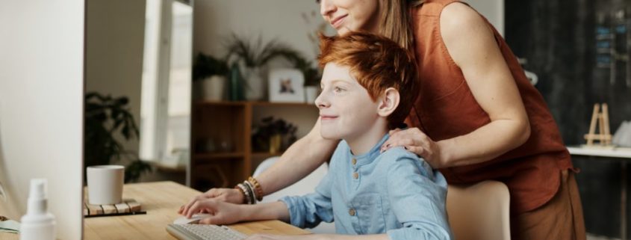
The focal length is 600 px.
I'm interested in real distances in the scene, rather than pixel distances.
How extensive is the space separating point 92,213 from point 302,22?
3.93 meters

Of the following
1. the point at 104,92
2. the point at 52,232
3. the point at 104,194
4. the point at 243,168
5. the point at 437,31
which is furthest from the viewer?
the point at 243,168

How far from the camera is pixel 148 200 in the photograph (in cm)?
157

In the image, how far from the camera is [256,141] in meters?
4.80

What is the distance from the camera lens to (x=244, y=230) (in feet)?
3.86

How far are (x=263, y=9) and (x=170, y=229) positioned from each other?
396 cm

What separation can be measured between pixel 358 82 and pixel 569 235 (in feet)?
1.99

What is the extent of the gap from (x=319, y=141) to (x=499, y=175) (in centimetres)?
44

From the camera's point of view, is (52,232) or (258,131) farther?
(258,131)

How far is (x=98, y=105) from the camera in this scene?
3898 mm

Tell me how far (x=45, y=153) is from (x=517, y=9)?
5050mm

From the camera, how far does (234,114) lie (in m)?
4.83

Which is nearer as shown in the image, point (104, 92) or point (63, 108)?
point (63, 108)

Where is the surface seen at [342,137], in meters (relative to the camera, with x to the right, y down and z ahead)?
(0.05, 0.03, 1.10)

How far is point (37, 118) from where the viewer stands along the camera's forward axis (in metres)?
0.77

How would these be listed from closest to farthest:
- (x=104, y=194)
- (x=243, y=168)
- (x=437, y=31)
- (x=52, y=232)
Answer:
(x=52, y=232) < (x=437, y=31) < (x=104, y=194) < (x=243, y=168)

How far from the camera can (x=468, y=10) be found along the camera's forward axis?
3.80 feet

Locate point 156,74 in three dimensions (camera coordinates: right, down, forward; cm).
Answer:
(-110, -32, 417)

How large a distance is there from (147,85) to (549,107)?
10.3 ft

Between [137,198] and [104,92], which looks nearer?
[137,198]

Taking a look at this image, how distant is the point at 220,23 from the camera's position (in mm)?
4719

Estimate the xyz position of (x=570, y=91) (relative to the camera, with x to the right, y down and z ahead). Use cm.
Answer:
(197, -22, 464)

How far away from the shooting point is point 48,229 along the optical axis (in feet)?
2.37
